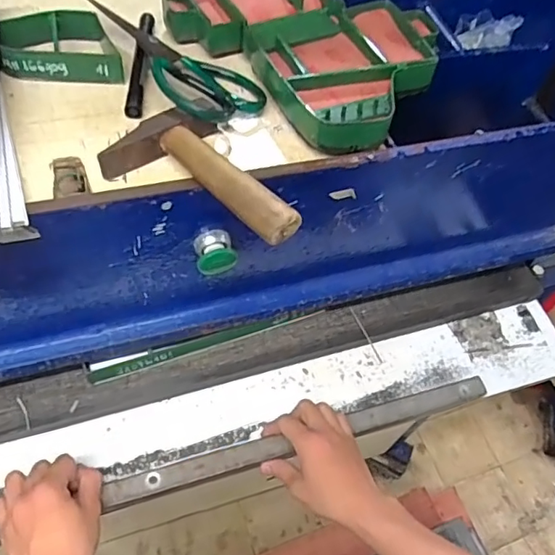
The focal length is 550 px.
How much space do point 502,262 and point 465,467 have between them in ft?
3.876

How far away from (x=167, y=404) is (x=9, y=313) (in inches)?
8.21

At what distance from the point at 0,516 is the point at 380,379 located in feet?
1.438

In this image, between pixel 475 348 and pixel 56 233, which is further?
pixel 475 348

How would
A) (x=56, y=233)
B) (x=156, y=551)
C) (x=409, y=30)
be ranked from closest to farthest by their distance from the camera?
(x=56, y=233) < (x=409, y=30) < (x=156, y=551)

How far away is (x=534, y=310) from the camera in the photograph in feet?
2.541

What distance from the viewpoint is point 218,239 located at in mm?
510

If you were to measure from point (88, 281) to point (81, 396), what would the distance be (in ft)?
0.532

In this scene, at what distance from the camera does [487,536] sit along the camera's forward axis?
1.594 meters

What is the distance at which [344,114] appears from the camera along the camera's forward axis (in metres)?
0.487

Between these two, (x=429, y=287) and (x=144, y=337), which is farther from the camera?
(x=429, y=287)

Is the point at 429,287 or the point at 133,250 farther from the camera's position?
the point at 429,287

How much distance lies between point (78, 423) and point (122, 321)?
0.427 ft

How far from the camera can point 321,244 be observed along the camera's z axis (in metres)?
0.580

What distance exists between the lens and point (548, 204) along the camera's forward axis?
0.689 meters

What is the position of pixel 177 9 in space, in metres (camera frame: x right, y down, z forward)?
(-0.098, -0.263, 0.542)

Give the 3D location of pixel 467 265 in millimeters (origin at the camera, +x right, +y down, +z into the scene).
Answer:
(242, -16, 702)

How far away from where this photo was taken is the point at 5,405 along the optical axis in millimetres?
586

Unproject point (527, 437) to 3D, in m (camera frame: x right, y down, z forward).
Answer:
(0.805, 0.517, 1.765)

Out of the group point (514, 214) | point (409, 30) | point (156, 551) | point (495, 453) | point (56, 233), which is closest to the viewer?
point (56, 233)

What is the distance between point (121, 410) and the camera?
60.8 centimetres

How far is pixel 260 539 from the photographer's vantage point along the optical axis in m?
1.584

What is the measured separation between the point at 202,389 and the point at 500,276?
0.432 meters
